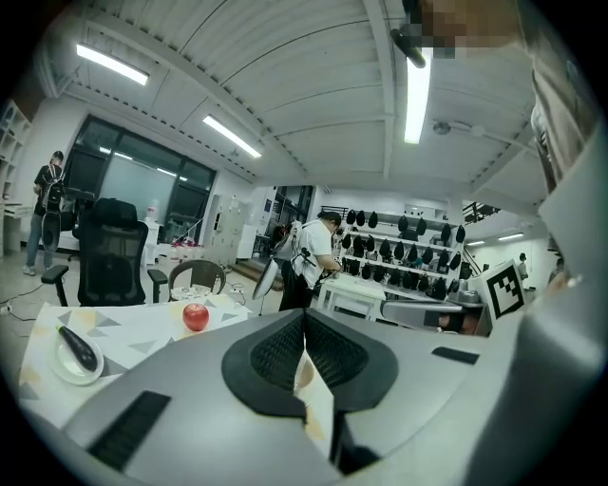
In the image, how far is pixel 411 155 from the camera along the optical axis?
76.00 inches

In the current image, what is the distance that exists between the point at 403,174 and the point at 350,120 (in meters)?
1.80

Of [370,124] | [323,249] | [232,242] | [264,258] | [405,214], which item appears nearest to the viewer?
[323,249]

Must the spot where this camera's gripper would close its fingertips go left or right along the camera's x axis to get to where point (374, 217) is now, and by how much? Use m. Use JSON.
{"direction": "right", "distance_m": 1.201}

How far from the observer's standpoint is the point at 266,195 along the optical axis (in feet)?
16.40

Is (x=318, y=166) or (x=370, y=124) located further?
(x=318, y=166)

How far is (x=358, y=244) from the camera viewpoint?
2303 mm

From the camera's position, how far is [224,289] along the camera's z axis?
2222 millimetres

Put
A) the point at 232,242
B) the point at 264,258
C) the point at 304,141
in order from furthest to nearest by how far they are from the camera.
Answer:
the point at 264,258, the point at 232,242, the point at 304,141

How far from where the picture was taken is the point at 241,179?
13.186ft

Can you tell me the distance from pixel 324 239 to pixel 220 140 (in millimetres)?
3192

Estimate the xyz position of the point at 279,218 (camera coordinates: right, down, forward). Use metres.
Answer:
(-0.864, -0.831, 5.524)

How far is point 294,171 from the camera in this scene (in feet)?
10.68

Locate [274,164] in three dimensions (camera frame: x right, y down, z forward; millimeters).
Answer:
(-714, -1942, 3407)

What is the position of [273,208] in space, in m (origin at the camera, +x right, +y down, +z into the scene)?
(-1.088, -1.202, 5.299)

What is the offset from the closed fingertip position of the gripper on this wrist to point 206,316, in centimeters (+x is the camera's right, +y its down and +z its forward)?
(-29.2, 17.6, 24.2)

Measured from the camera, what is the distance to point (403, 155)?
6.599 ft

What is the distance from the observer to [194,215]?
3.27 meters

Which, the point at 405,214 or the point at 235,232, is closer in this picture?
the point at 405,214

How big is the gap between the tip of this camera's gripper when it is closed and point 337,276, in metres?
1.51

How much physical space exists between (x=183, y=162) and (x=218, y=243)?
224.2 centimetres

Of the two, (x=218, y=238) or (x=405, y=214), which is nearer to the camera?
(x=405, y=214)

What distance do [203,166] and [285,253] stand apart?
3767mm

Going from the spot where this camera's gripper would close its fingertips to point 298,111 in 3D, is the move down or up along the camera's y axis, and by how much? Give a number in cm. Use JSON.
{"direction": "up", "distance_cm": 190.8}

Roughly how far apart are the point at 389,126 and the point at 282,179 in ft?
10.06

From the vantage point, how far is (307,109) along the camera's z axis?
1.60 m

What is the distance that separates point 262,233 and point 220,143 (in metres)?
3.14
